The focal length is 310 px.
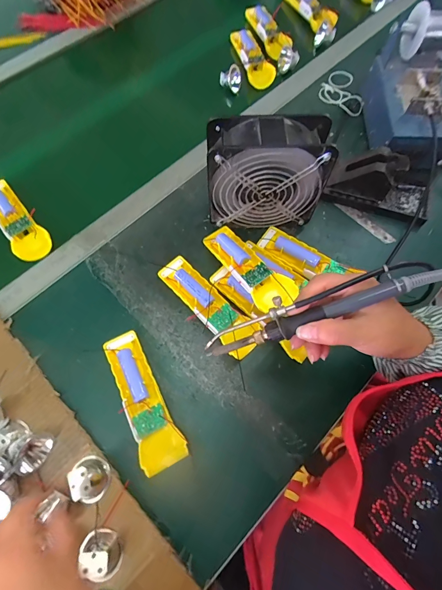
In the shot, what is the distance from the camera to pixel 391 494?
0.205 meters

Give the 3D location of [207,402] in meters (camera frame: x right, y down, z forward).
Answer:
(-0.017, 0.131, 0.377)

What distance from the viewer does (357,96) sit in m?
0.562

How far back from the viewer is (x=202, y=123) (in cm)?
131.7

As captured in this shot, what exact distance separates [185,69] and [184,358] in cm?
111.1

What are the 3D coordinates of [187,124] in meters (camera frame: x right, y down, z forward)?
(-0.147, -0.749, 1.350)

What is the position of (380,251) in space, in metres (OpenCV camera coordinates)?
(0.239, -0.065, 0.460)

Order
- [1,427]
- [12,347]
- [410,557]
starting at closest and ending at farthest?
[410,557]
[1,427]
[12,347]

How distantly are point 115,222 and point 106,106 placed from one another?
86.5 centimetres

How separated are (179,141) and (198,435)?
1365 mm

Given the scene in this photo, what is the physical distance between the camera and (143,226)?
18.63 inches

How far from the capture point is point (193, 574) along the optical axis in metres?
0.314

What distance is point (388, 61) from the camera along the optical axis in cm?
50.3

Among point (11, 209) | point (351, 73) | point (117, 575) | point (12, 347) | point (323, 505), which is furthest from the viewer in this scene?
point (351, 73)

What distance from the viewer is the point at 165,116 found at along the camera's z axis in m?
1.339

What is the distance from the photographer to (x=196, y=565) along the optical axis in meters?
0.319

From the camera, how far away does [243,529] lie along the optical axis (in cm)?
33.8

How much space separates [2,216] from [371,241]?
21.74 inches

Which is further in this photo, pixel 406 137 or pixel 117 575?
pixel 406 137

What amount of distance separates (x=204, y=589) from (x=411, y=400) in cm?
27.8

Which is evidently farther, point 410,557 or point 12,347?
point 12,347

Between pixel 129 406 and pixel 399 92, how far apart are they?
605 millimetres

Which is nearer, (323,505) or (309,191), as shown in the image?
(323,505)
